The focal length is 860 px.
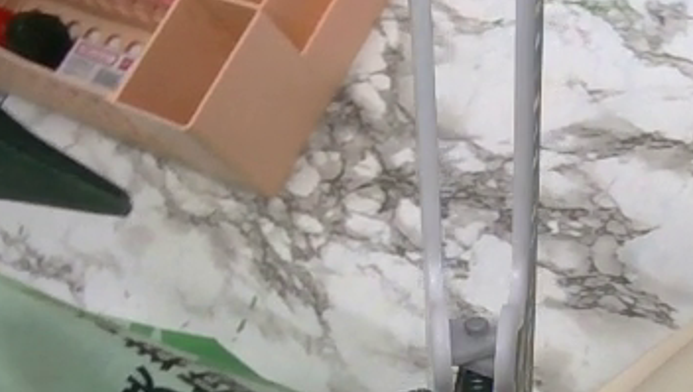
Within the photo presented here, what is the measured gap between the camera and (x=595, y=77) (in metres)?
0.503

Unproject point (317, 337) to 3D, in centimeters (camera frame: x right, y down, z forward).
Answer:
(-1.6, 8.4, 51.2)

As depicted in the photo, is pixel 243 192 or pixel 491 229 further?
pixel 243 192

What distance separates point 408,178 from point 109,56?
27.4cm

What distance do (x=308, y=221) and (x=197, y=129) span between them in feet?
0.292

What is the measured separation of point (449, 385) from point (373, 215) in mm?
393

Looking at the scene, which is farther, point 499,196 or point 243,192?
point 243,192

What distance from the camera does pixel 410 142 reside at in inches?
21.40

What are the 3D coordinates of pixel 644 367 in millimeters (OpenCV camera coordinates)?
(122, 70, 332)

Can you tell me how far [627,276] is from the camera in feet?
1.442

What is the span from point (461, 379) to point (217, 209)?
46.2cm

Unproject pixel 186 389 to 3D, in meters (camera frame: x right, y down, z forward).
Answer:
(-0.057, 0.071, 0.321)

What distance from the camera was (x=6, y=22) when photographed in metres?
0.712

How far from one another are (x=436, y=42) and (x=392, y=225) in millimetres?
129

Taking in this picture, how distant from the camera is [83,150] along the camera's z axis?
67.3cm

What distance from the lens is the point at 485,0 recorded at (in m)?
0.566

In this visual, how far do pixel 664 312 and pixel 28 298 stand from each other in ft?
0.961

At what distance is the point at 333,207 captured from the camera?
0.549 meters

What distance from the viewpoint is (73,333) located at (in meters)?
0.345

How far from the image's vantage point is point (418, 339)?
1.578 feet
